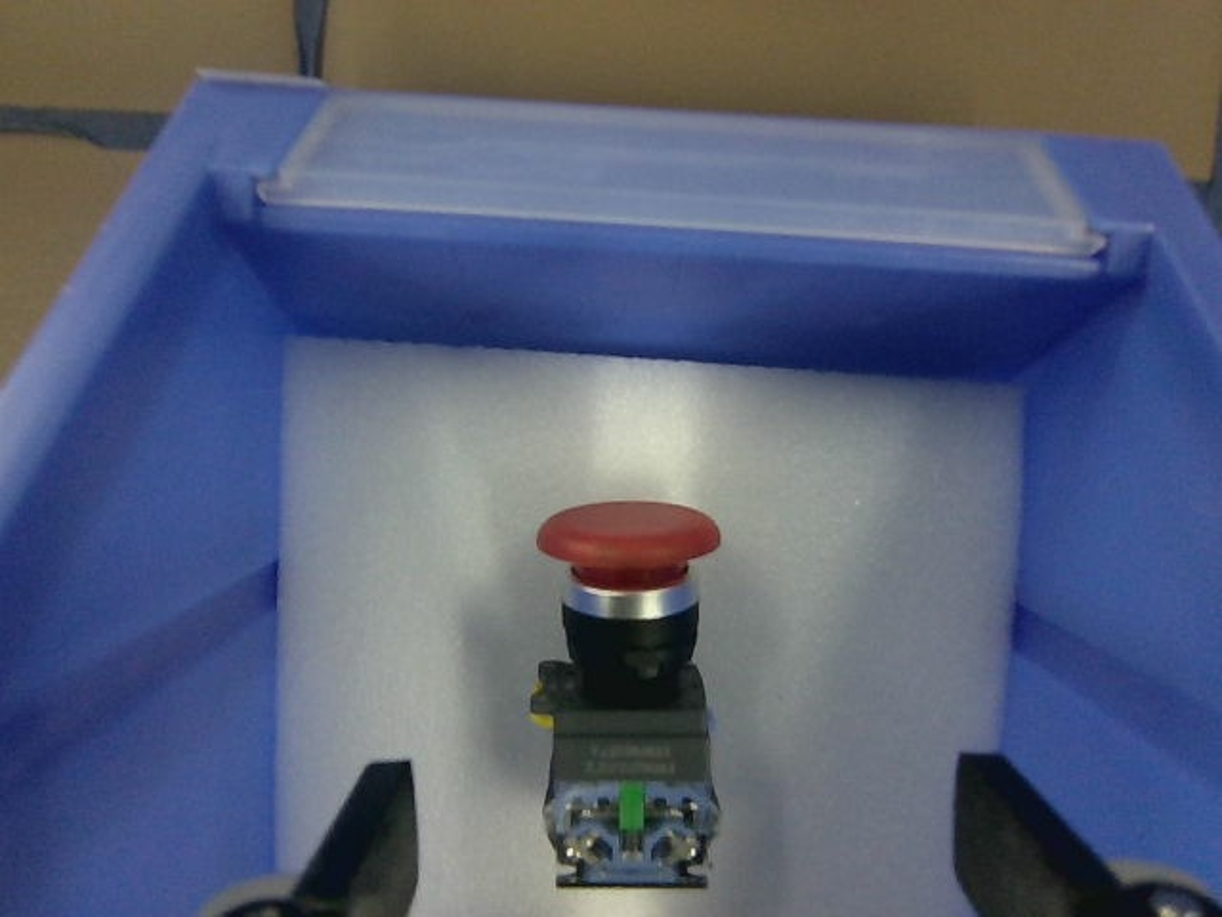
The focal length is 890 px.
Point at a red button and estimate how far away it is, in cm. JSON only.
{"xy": [627, 541], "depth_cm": 18.5}
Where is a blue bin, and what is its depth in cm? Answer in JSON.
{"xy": [136, 574], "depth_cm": 14.8}
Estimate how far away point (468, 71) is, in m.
0.228
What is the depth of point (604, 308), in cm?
18.8
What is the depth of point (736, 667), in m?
0.215
